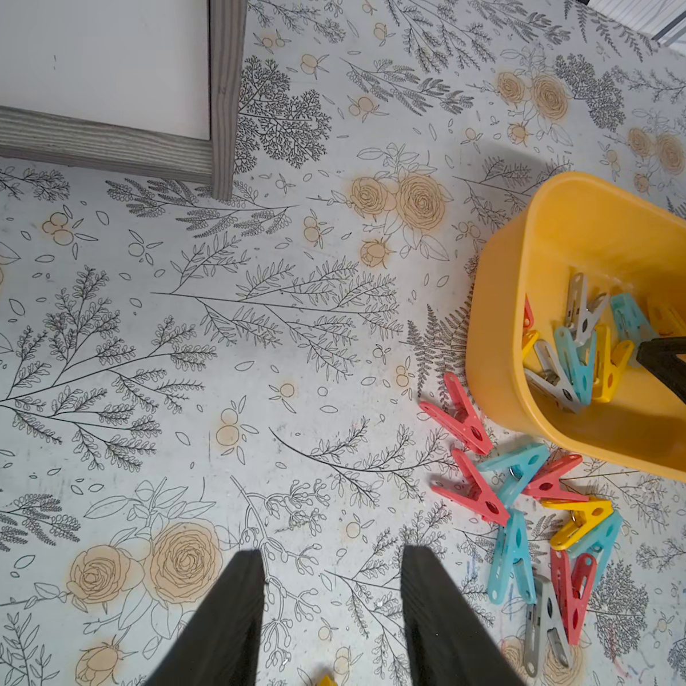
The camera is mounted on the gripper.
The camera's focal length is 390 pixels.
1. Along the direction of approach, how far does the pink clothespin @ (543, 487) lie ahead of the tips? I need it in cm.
Around 13.5 cm forward.
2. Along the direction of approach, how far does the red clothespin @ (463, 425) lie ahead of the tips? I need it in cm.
Around 14.0 cm forward.
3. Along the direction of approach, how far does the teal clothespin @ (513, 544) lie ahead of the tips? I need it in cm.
Around 10.6 cm forward.
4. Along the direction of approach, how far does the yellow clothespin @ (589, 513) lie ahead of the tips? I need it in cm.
Around 12.9 cm forward.
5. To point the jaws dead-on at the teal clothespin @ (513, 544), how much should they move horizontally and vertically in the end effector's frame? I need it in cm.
Move the gripper 12.2 cm right and 13.4 cm down.
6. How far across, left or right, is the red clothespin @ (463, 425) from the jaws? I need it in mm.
That's 91 mm right.
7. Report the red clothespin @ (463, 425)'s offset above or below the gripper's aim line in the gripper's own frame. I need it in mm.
In the end effector's frame, the vertical correction needed to align with the red clothespin @ (463, 425) is 71 mm down.
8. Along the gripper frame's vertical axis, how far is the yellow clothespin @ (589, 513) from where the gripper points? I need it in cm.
Shift 13.4 cm down.
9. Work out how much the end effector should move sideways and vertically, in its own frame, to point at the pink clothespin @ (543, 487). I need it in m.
To line the gripper up with the pink clothespin @ (543, 487) in its own frame, it should move 0.153 m right and 0.118 m down.
